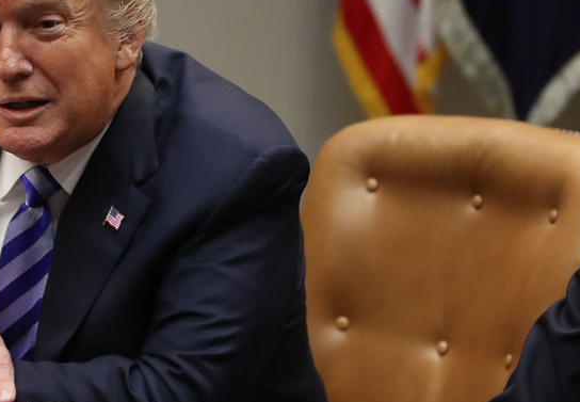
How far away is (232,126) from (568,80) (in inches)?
77.0

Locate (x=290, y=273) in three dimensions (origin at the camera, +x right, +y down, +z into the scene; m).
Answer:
(0.00, 0.10, 2.22)

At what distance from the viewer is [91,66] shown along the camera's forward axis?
218 centimetres

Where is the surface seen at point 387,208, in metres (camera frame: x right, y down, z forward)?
(0.17, 0.01, 2.76)

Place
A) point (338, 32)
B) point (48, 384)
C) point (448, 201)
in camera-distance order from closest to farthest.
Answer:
1. point (48, 384)
2. point (448, 201)
3. point (338, 32)

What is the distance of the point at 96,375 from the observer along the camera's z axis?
2047mm

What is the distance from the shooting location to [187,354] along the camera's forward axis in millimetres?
2075

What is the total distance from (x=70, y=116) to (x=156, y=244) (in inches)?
8.4

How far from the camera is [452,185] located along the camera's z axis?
2695 mm

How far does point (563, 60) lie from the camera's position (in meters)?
4.06

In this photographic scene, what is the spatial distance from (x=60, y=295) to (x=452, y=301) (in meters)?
0.75

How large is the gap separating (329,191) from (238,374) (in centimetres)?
74

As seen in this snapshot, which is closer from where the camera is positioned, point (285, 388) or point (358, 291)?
point (285, 388)

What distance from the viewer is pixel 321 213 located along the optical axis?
2.79 m

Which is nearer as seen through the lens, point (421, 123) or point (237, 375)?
point (237, 375)

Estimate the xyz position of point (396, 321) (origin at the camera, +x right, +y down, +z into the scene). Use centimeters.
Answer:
(18, 21, 272)

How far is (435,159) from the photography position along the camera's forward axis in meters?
2.70

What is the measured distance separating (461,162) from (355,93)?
1.94 meters

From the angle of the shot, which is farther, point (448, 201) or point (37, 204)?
point (448, 201)

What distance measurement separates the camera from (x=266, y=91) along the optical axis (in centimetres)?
476

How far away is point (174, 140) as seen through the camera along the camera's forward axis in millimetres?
2247

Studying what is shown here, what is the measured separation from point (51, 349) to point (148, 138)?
0.32m

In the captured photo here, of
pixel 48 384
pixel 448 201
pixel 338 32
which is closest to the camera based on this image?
pixel 48 384
